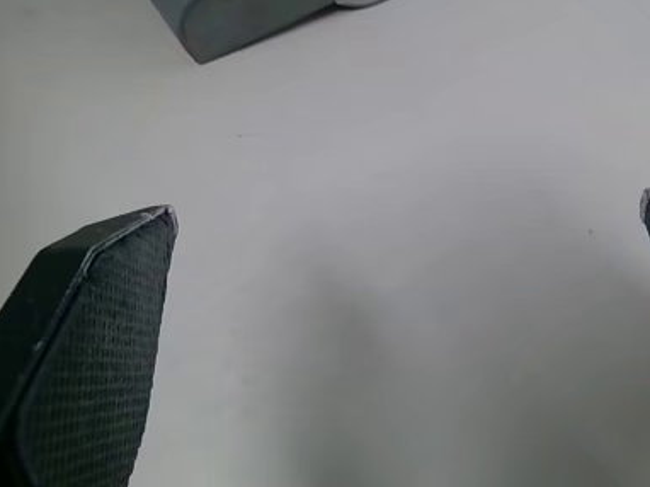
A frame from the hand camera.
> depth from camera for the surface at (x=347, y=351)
17.3 cm
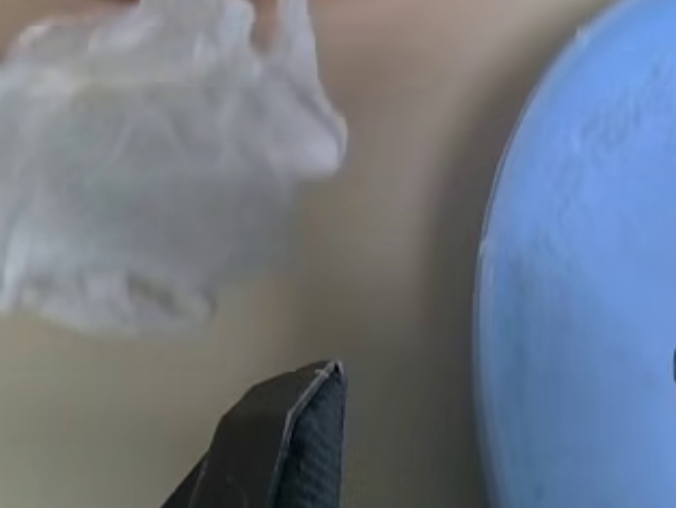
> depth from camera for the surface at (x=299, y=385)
8.7 cm
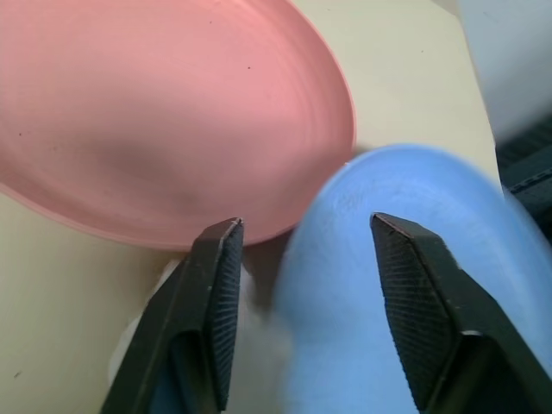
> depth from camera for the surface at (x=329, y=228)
16.7 cm
